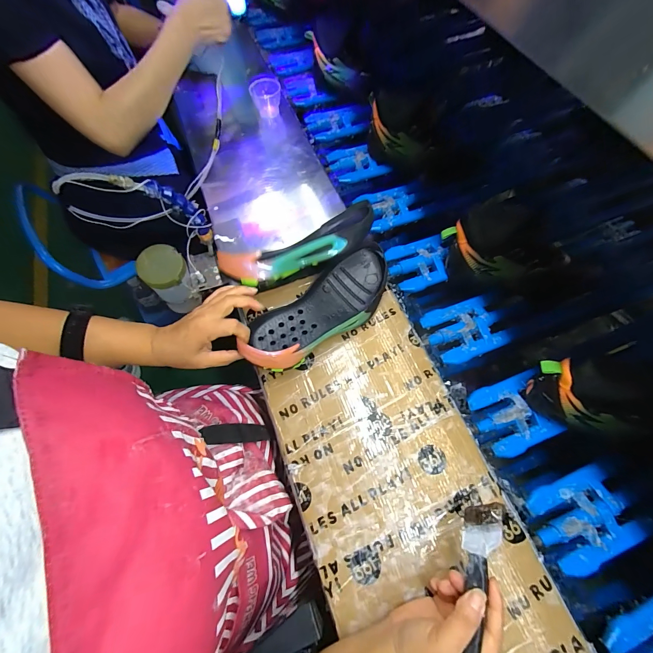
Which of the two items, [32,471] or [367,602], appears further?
[367,602]

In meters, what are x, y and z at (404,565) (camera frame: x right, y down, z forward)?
(0.087, 0.265, 0.354)

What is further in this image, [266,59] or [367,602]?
[266,59]

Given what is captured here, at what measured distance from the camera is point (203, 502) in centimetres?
23.0

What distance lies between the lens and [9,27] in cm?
42.9

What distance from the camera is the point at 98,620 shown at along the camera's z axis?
0.16m

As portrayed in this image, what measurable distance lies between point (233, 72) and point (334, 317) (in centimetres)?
81.8

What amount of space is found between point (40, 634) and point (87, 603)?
0.02 m

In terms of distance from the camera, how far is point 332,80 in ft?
2.46

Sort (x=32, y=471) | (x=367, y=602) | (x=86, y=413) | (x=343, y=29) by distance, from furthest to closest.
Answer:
(x=343, y=29)
(x=367, y=602)
(x=86, y=413)
(x=32, y=471)

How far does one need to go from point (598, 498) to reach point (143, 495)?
52.4 cm

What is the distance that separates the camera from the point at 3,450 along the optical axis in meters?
0.16

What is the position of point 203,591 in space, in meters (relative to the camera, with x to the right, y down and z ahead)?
(-0.079, 0.169, 0.203)

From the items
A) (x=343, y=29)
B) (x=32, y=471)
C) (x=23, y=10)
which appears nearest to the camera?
(x=32, y=471)

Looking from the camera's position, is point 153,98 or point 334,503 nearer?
point 334,503

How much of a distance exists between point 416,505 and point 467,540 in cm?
6.8

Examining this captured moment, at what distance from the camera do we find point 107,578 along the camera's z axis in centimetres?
17.0

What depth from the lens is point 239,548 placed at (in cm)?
25.5

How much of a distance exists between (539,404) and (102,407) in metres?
0.50

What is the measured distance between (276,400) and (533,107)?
933mm

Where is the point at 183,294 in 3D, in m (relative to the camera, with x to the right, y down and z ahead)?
(-0.260, -0.058, 0.581)

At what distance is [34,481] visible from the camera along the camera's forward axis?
0.17m

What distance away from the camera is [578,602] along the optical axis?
521mm
